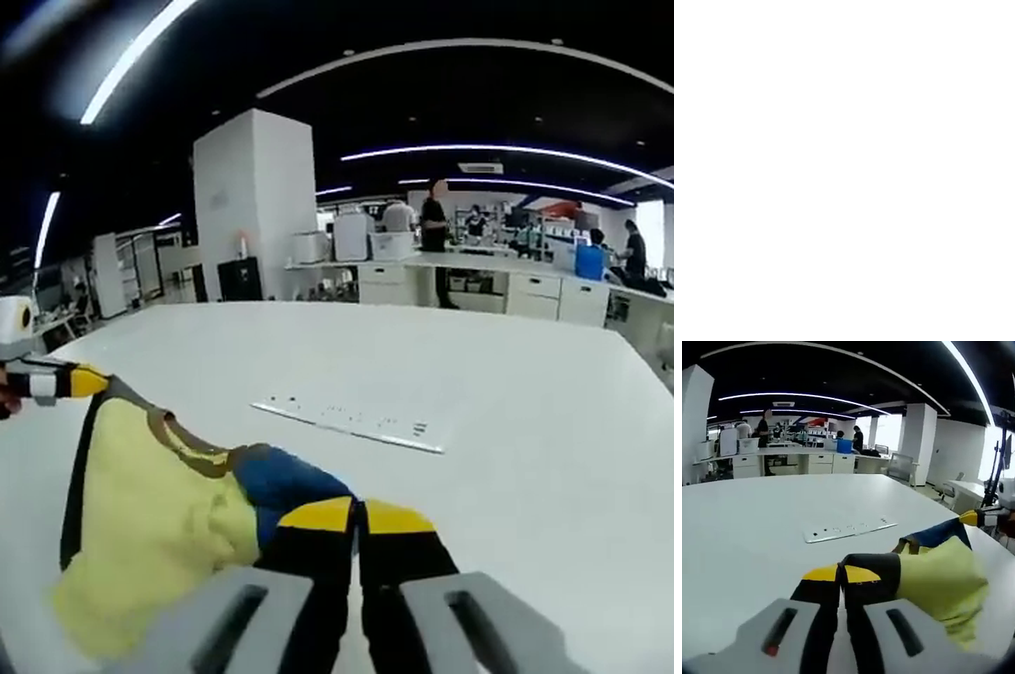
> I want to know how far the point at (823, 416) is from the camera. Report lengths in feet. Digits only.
19.1
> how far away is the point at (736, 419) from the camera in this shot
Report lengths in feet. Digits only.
12.7
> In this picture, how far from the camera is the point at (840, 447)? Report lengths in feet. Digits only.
8.0
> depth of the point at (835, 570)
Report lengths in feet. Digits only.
0.3
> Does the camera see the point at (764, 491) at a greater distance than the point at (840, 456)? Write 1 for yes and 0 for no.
0
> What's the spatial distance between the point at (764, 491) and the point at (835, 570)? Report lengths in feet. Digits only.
1.9
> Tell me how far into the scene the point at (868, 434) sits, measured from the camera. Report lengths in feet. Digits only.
20.0
